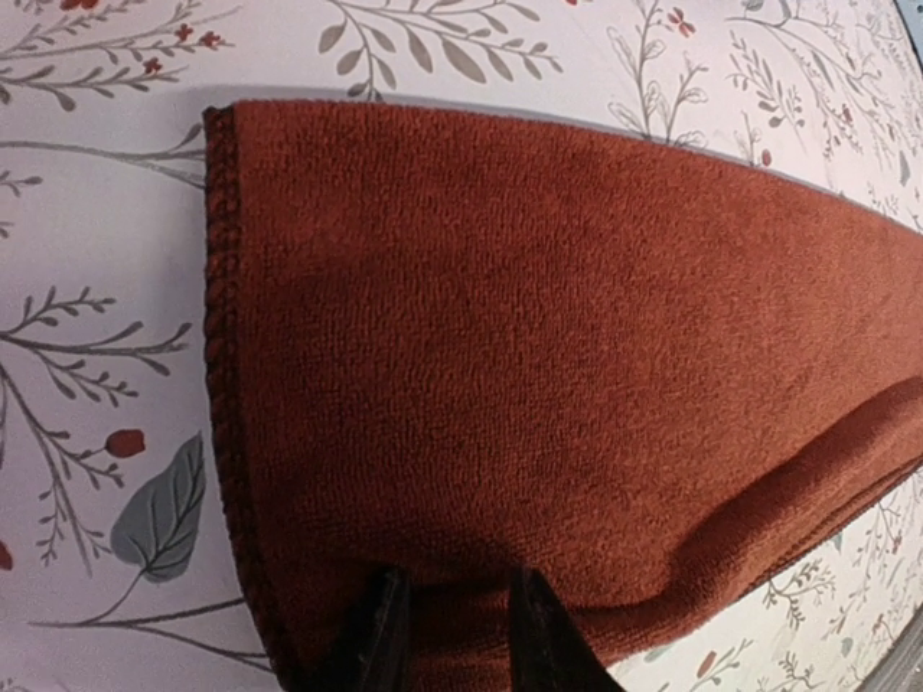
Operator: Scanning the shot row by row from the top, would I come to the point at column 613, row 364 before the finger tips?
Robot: Yes.
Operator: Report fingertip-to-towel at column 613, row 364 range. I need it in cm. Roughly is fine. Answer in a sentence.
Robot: The towel at column 613, row 364 is located 6 cm from the end effector's fingertips.
